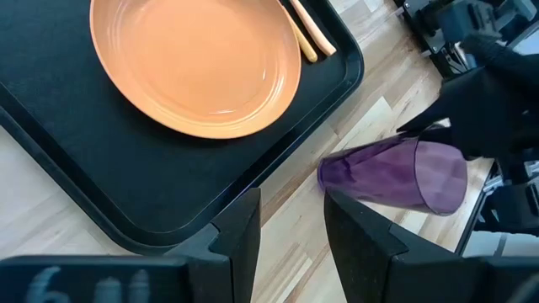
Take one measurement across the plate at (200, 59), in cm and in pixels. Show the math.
Actual span ≈ 23.4 cm
Edges: (105, 69), (300, 69)
Span in the image = 300 - 105 = 195 px
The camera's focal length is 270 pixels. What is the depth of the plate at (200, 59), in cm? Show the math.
Depth = focal length · actual span / span in the image = 270 · 23.4 / 195 = 32.4 cm
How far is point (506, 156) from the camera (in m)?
0.205
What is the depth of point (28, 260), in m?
0.035
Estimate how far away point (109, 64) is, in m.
0.272
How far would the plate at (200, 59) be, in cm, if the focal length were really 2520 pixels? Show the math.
Depth = focal length · actual span / span in the image = 2520 · 23.4 / 195 = 302.4 cm
